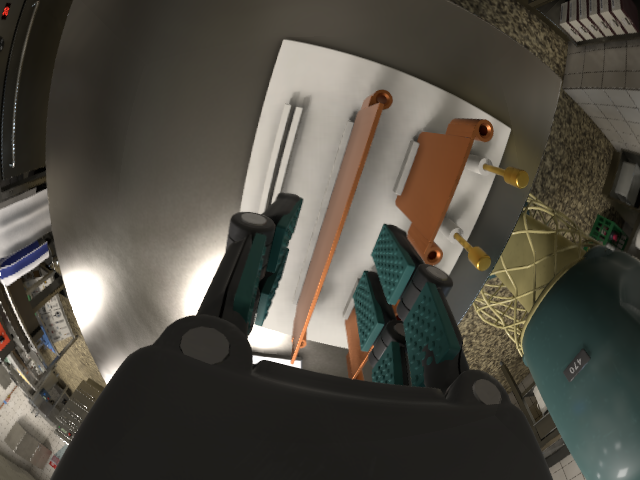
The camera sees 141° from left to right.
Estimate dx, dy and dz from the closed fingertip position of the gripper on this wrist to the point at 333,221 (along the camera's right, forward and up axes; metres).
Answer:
(0.005, 0.058, 0.027)

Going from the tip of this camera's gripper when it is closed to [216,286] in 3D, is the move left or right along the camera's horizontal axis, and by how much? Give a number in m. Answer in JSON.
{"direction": "left", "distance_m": 0.030}

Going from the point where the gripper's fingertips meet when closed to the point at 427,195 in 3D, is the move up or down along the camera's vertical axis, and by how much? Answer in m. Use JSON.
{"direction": "up", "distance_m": 0.046}

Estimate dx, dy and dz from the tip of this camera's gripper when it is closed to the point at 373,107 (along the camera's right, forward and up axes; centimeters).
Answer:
(2.8, 1.5, 9.5)

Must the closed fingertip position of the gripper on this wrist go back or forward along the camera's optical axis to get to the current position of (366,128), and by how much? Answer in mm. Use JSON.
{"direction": "forward", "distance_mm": 21}

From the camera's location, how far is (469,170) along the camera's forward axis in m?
0.220

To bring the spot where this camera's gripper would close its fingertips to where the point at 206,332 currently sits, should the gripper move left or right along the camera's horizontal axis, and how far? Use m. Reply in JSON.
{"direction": "left", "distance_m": 0.024}

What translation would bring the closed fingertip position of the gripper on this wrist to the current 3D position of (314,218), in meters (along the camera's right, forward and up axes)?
(-0.010, 0.121, 0.034)

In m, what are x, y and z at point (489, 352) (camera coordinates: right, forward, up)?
(1.284, 1.542, -0.852)

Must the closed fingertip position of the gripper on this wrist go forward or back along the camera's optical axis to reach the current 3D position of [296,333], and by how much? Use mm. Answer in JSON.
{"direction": "forward", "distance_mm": 101}

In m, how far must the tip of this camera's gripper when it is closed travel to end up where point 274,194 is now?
0.124

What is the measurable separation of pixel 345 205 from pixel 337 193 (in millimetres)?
49

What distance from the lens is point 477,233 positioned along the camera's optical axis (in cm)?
25.7

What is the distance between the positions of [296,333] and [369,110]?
0.196 meters

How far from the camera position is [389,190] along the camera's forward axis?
0.235 m

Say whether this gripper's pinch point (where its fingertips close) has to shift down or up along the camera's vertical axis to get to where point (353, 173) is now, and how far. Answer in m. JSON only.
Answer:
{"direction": "up", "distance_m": 0.054}

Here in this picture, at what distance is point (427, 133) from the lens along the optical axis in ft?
0.638

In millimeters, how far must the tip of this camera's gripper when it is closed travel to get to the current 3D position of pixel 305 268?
133

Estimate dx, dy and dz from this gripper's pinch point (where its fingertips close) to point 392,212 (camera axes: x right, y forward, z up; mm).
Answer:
(65, 115, 40)

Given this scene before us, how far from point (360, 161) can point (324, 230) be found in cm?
8.9
